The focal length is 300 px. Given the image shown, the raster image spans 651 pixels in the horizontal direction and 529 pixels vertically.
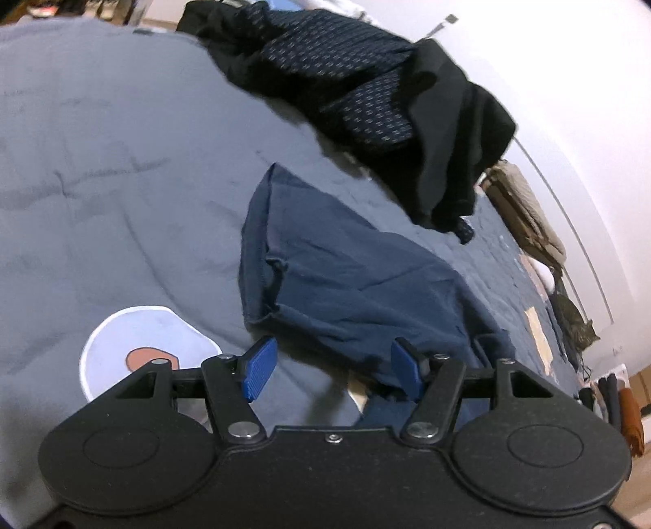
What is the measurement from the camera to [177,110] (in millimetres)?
217

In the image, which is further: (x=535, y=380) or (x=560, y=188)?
(x=560, y=188)

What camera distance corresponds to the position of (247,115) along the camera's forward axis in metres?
0.286

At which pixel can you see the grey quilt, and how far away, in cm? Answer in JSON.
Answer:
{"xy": [102, 183], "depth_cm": 14.2}

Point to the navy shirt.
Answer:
(346, 281)

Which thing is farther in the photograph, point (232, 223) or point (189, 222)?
point (232, 223)

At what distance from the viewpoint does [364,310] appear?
184mm

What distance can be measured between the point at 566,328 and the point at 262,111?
1.427m

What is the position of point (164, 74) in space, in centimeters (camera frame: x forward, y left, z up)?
(22.6, 16.9, 19.4)

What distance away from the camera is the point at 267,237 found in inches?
7.99

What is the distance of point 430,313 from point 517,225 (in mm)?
1225

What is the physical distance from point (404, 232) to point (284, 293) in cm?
24.1

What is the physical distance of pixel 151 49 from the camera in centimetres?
22.7

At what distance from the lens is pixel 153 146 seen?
18.2 cm

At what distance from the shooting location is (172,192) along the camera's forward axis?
17.8cm

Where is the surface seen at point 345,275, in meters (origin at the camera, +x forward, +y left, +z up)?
(0.209, -0.007, -0.004)

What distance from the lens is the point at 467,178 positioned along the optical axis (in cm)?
42.3

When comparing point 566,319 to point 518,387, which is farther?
point 566,319

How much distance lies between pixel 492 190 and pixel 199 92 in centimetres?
126.3
